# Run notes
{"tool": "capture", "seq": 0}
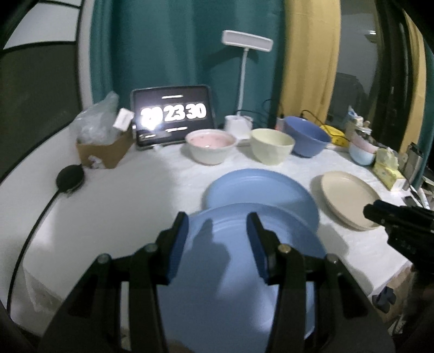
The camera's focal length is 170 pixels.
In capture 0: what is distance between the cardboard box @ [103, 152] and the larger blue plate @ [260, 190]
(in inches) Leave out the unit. 14.2
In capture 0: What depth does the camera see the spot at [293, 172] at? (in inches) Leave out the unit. 15.3
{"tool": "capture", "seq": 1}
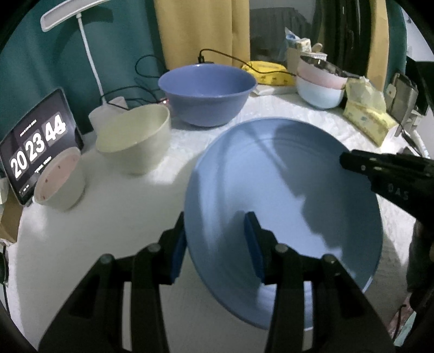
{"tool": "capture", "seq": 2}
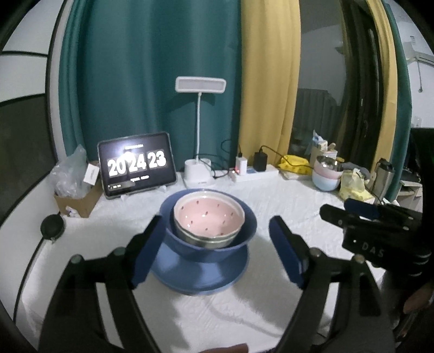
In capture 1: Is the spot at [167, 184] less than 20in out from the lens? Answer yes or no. Yes
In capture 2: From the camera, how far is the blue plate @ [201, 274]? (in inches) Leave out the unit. 9.8
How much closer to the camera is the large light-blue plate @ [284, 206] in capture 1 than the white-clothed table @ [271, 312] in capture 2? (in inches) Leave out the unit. 1.8
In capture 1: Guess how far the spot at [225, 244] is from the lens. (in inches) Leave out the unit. 4.4
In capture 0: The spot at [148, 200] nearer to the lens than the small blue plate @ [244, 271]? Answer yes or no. No
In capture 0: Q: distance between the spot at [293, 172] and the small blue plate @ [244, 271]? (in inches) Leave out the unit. 11.7
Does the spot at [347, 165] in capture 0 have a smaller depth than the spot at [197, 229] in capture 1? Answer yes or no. No
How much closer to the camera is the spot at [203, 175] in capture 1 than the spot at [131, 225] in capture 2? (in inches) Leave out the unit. 9.3
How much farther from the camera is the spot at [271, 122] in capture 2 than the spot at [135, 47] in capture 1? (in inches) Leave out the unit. 12.2
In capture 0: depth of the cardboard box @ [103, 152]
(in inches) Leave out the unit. 12.7
